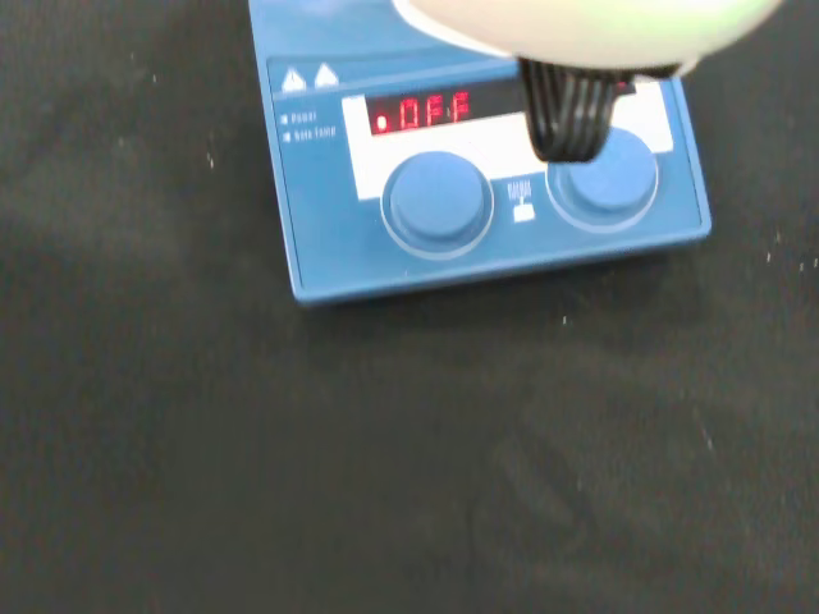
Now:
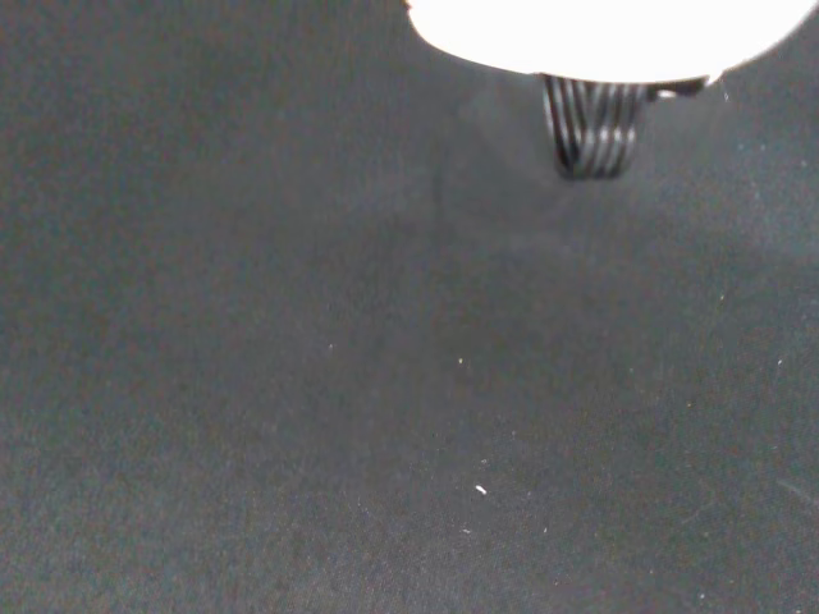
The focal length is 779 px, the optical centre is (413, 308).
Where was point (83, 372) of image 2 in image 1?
out of view
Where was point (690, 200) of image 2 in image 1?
[691, 535]
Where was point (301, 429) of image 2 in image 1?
out of view
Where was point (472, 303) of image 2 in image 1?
out of view
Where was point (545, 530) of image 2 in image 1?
out of view
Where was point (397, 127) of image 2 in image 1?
[435, 469]
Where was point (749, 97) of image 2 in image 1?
[728, 445]
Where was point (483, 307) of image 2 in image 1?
out of view
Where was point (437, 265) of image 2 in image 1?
[474, 596]
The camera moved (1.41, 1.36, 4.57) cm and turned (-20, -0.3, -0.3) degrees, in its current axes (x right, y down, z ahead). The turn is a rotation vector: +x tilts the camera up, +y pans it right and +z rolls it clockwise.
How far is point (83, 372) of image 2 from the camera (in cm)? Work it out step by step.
Match in image 1: out of view, so can't triangulate
Estimated depth ≈ 22.8 cm
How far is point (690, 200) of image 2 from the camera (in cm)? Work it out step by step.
Match in image 1: (691, 535)
Lens distortion: small
Corrected for the turn = (691, 535) rotated by (20, 0.3, 0.3) degrees = (684, 258)
Disparity in y = 258 − 200 = 58 px
Pixels from centre = 258 − 308 = -50 px
Depth = (focal length × move down − pixels from centre × move ahead) ÷ disparity = (779 × 1.36 − (-50) × 4.57) ÷ 58 = (1059.44 − (-228.5)) ÷ 58 = 1287.94 ÷ 58 = 22.2 cm
